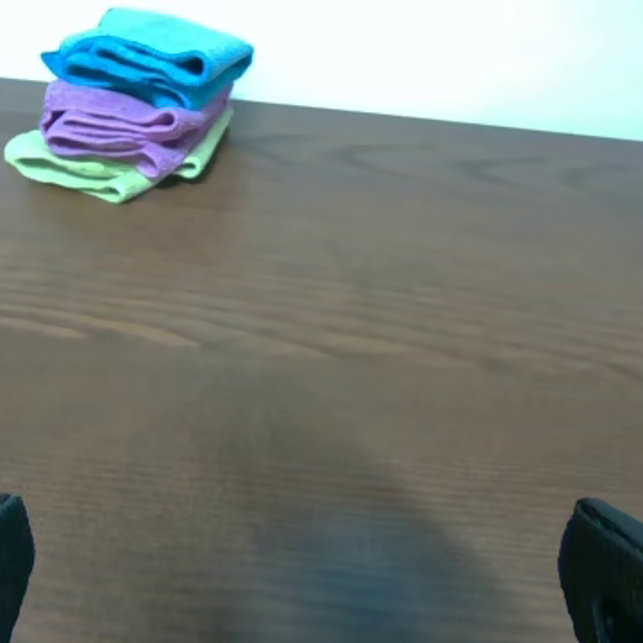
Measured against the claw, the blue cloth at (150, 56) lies left.
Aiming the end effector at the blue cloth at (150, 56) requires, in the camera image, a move up.
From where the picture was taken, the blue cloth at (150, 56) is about 401 millimetres away.
